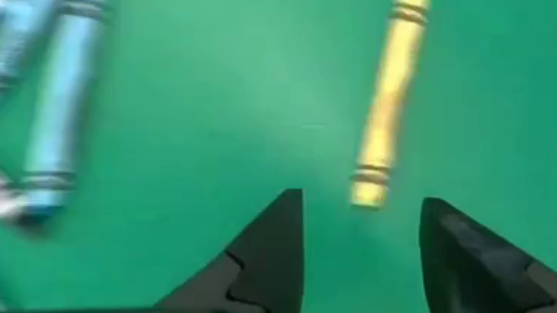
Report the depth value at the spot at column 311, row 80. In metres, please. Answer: 0.163 metres
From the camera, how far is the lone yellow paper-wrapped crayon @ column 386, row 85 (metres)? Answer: 0.157 metres
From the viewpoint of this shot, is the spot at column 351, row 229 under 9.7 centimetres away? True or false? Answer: False
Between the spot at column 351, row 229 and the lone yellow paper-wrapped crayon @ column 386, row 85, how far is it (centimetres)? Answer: 4.9 centimetres
